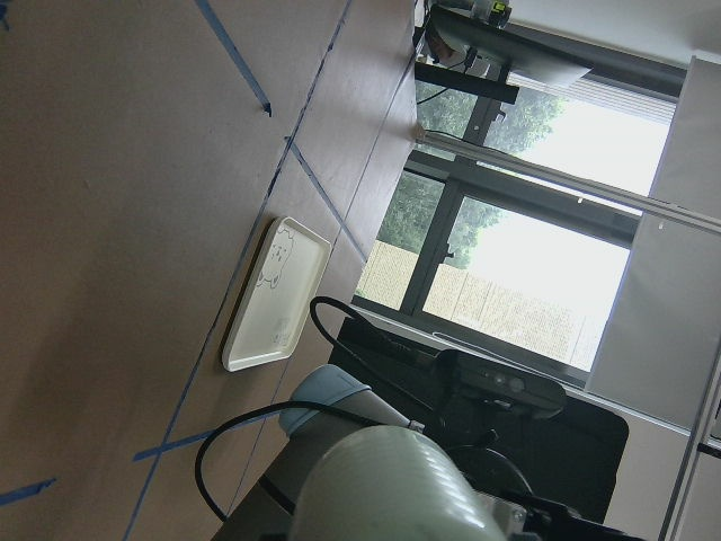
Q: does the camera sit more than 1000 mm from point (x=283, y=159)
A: No
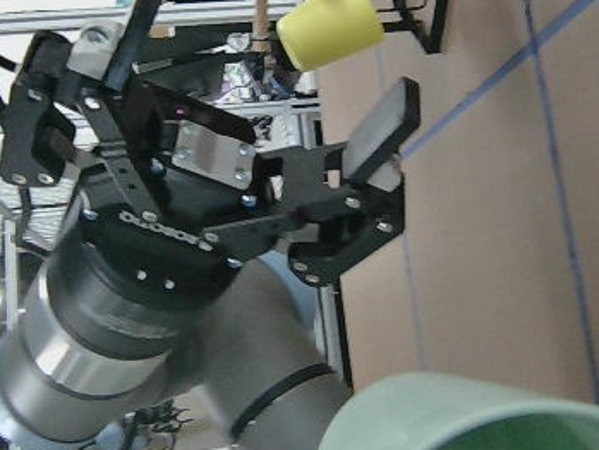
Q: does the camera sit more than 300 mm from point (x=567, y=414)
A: No
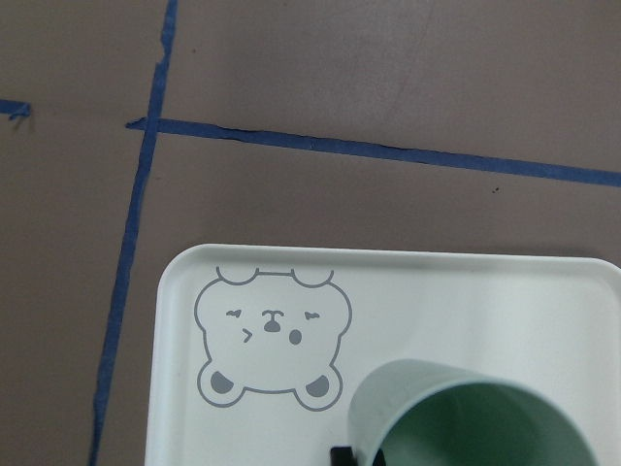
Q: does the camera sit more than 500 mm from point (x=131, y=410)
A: No
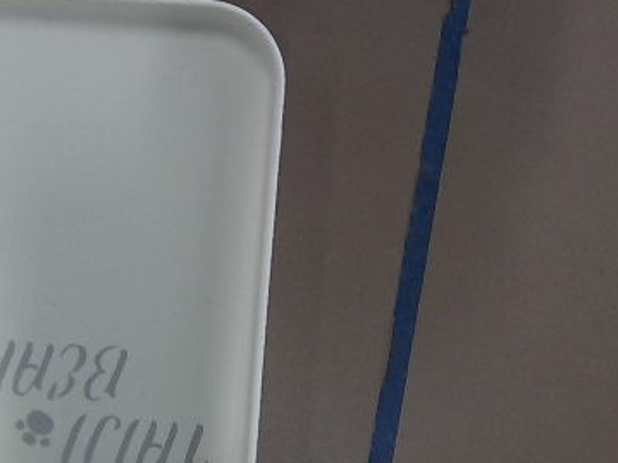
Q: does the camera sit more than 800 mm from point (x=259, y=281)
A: No
